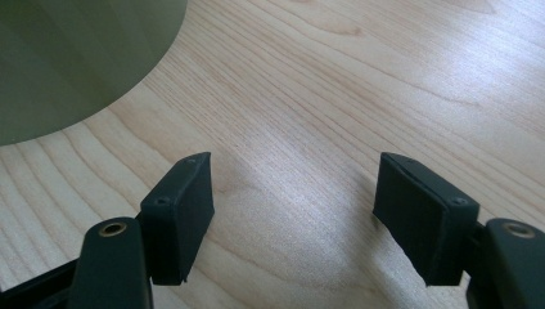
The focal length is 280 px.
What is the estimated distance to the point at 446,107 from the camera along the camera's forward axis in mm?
127

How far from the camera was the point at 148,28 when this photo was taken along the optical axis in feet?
0.39

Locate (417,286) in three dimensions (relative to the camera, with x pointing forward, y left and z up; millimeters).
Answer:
(98, -51, -47)

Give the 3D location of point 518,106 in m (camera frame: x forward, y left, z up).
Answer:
(0.128, -0.114, 0.022)

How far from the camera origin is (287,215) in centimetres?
10.7

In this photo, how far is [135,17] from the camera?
0.11m

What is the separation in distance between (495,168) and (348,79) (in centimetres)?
7.2

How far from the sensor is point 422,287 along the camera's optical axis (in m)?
0.10

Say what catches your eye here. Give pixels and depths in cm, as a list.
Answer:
- table (359, 90): 13.0 cm

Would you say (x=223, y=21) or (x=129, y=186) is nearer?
(x=129, y=186)

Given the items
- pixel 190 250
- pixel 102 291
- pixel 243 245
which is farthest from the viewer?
pixel 243 245

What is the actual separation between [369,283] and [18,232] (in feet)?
0.42

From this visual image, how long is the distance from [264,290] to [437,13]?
163mm

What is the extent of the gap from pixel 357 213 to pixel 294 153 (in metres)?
0.03

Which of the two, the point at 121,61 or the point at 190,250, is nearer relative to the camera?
the point at 190,250

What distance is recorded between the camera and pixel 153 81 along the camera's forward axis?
0.13 metres

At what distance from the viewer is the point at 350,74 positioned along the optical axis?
0.13 meters

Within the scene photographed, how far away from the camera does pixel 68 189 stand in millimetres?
110
